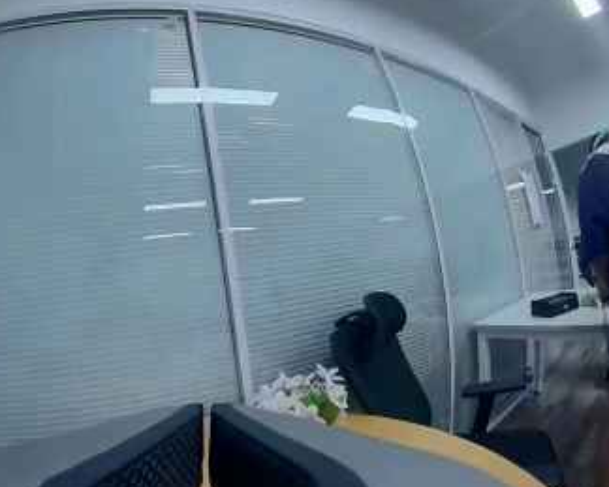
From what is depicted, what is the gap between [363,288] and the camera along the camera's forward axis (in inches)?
45.16

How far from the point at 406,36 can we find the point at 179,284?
7.252 ft

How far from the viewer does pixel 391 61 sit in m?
1.629

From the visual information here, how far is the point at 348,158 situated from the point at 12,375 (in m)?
1.470

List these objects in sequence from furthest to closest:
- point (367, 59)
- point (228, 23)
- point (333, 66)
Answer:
point (367, 59)
point (333, 66)
point (228, 23)

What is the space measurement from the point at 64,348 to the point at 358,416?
854 mm

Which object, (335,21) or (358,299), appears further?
(335,21)

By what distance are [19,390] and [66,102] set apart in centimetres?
98.3

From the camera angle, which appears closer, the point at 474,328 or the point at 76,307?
the point at 76,307

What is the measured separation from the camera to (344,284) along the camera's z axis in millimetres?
1105

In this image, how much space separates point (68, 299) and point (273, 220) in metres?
0.723

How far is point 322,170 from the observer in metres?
1.158

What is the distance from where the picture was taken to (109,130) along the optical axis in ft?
2.533

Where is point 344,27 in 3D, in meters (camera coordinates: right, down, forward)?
(0.303, -1.248, 1.510)

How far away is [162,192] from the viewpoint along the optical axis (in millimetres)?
829

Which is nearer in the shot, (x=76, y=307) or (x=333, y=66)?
(x=76, y=307)

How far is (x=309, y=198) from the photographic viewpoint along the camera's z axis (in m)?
1.098

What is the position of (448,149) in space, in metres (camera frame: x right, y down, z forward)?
(0.869, -0.550, 1.682)

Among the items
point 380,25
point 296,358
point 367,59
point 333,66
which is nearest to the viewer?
point 296,358

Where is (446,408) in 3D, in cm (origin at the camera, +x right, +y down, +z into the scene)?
(75.4, 79.4, 130.9)

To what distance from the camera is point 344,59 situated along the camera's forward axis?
4.634ft

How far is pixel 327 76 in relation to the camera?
1.313 m

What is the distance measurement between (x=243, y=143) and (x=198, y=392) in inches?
34.49
